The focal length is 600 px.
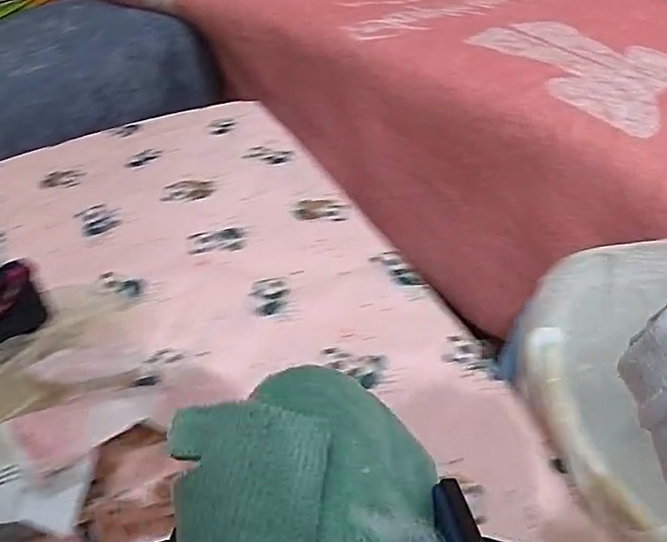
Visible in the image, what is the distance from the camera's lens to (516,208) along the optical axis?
0.521 metres

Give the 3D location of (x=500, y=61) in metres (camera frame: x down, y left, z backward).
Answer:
(-0.203, -0.158, -0.537)

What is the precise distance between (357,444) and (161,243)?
0.319 metres

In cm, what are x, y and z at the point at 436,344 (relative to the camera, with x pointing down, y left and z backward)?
(4.1, -5.8, -33.2)

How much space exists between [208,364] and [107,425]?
0.283 feet

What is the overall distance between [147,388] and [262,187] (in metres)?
0.224

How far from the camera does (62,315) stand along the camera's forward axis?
282 millimetres

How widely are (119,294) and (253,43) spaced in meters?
0.456

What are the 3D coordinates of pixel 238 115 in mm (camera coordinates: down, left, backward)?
(-146, 88, -547)

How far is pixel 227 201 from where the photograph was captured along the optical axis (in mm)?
435

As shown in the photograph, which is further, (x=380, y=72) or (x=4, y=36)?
(x=4, y=36)

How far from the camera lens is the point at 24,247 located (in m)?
0.393

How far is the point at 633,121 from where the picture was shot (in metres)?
0.470

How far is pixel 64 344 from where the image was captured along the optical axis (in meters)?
0.275

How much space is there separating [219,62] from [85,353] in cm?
65.3

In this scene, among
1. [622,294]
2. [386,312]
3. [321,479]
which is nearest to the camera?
[321,479]

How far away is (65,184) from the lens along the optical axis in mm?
456

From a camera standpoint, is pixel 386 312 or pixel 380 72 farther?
pixel 380 72

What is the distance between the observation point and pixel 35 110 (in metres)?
0.670

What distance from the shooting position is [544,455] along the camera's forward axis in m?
0.276

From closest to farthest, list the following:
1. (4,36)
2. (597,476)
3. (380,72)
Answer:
(597,476)
(380,72)
(4,36)

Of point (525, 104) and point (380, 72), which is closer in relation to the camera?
point (525, 104)

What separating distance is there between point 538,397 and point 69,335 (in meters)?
0.241
